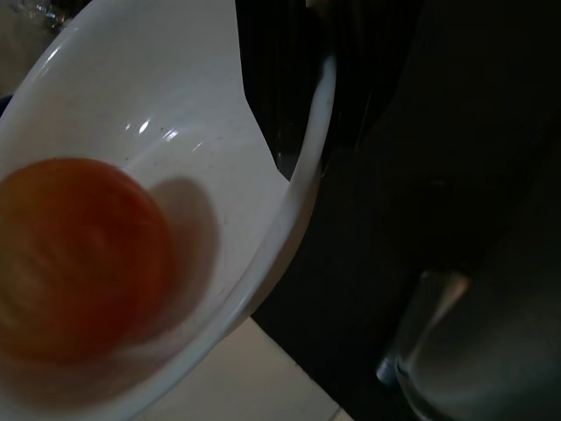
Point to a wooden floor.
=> Not visible.
Compute the depth of the spot at pixel (92,30) in camera coordinates. I need it in inches. Just the number.
=> 5.8
Depth of the spot at pixel (228,256) from the viewer (inches)? Just the number.
=> 4.9
